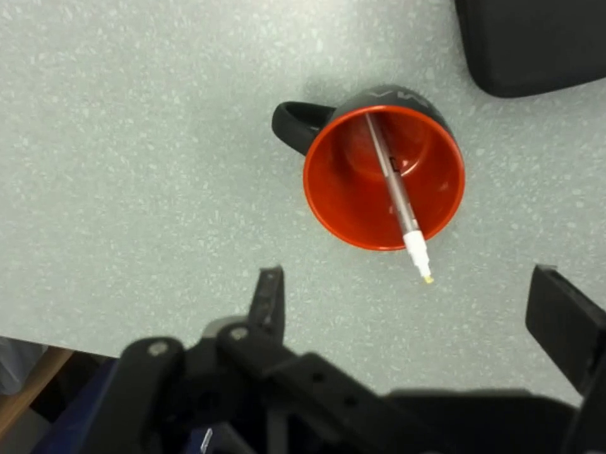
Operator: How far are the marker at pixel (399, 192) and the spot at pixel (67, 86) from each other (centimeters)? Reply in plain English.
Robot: From the marker at pixel (399, 192) to the spot at pixel (67, 86) it is 26.9 cm.
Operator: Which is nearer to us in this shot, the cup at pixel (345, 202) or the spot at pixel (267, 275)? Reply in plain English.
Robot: Checking the cup at pixel (345, 202) against the spot at pixel (267, 275), the one with less depth is the spot at pixel (267, 275).
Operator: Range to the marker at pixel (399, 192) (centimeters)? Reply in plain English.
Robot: The range from the camera to the marker at pixel (399, 192) is 27.1 cm.
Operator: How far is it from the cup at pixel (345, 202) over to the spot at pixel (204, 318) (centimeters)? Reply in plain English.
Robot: The distance from the cup at pixel (345, 202) to the spot at pixel (204, 318) is 22.4 cm.
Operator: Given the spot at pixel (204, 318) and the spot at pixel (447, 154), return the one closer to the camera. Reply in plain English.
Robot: Depth-wise, of the spot at pixel (204, 318) and the spot at pixel (447, 154), the nearer is the spot at pixel (447, 154).
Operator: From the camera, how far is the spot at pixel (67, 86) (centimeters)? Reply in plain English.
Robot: The spot at pixel (67, 86) appears at a camera distance of 36.2 cm.
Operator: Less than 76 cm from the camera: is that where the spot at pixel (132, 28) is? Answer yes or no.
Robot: yes
